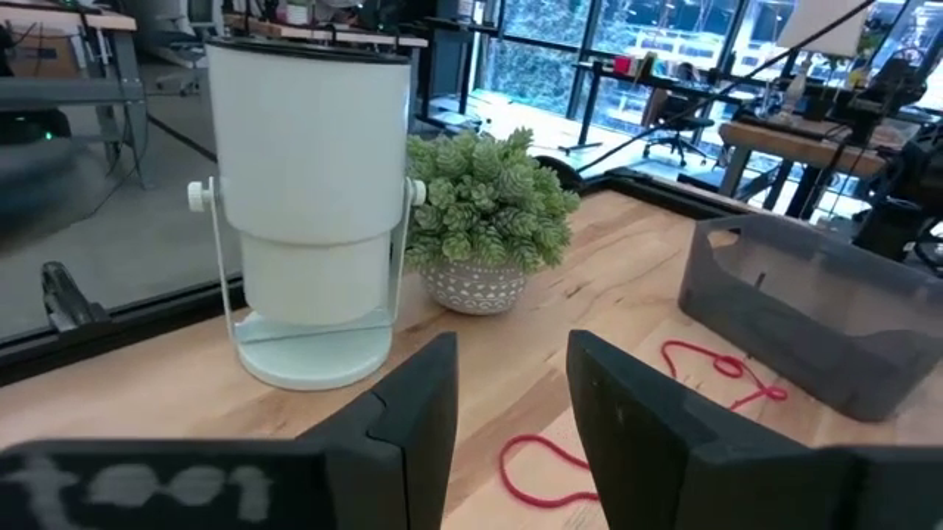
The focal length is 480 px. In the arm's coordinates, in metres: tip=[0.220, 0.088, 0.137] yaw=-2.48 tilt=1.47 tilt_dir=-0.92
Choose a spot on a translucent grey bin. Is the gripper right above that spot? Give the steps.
Translucent grey bin: at (811, 331)
Where the gripper would land: below the image
Error right in the image ≈ 0.259 m
Error up in the image ≈ 0.210 m
Image right, in the arm's axes = (cos(yaw), sin(yaw)) = (cos(-2.48), sin(-2.48)) = (-0.789, -0.614)
Image up, in the arm's axes = (-sin(yaw), cos(yaw)) = (0.614, -0.789)
Move = error right · image right + error up · image up = 0.259 · (-0.789, -0.614) + 0.210 · (0.614, -0.789) = (-0.075, -0.325) m
Goal = tip + move = (0.220, 0.088) + (-0.075, -0.325) = (0.145, -0.237) m
Distance to move = √((-0.075)² + (-0.325)²) = 0.334 m
Lined up (within 0.02 m)? 0.334 ≥ 0.02, so no
